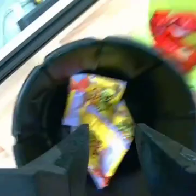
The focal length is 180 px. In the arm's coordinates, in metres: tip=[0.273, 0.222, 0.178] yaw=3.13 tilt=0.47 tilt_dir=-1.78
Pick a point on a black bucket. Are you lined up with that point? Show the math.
Black bucket: at (168, 104)
Going straight down, the gripper lands at: (95, 125)
Offset right in the picture ≈ 0.080 m
Offset up in the picture ≈ 0.024 m
Picture right, in the arm's axes = (cos(yaw), sin(yaw)) = (cos(3.13), sin(3.13)) = (-1.000, 0.012)
Picture up, in the arm's axes = (-sin(yaw), cos(yaw)) = (-0.012, -1.000)
Move = offset right · picture right + offset up · picture up = 0.080 · (-1.000, 0.012) + 0.024 · (-0.012, -1.000) = (-0.080, -0.023) m
New position = tip + move = (0.273, 0.222) + (-0.080, -0.023) = (0.193, 0.199) m
Distance to move = √((-0.080)² + (-0.023)²) = 0.083 m
Lined up (within 0.02 m)? 0.083 ≥ 0.02, so no
